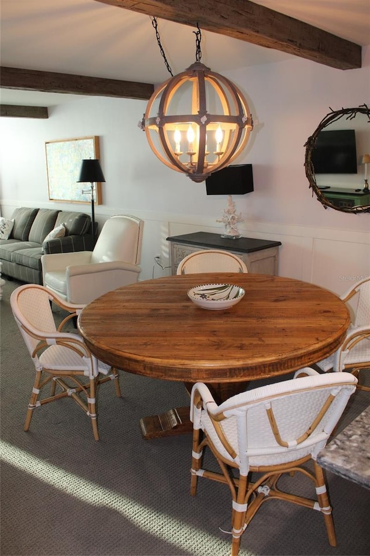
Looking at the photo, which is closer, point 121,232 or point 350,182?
point 350,182

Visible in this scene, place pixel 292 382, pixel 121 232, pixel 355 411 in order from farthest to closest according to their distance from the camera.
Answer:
pixel 121 232 > pixel 355 411 > pixel 292 382

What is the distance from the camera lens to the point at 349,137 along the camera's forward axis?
11.1 feet

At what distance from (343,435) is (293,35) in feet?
7.93

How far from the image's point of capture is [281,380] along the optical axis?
3035mm

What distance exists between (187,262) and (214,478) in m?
1.61

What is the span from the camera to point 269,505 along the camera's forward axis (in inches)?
77.6

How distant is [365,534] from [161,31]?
2880 millimetres

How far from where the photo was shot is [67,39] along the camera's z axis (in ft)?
9.75

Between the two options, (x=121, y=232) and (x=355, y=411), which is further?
(x=121, y=232)

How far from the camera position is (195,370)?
166cm

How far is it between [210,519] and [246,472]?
47 centimetres

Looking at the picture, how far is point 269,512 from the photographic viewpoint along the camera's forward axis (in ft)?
6.34

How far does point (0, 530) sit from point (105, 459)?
572mm

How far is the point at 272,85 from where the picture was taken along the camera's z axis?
3828 millimetres

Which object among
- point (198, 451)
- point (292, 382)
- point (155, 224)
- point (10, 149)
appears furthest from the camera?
point (10, 149)

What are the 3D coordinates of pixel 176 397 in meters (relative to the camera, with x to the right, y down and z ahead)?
(-0.05, 0.77, 2.92)

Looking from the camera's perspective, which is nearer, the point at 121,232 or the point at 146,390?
the point at 146,390

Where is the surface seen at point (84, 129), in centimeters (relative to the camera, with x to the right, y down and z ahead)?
(-129, -189, 581)

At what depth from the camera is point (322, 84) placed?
349cm

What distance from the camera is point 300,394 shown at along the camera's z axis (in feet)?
4.66

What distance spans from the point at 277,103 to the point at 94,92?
172 cm

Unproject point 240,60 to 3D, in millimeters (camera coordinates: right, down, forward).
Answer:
(455, -1772, 3707)
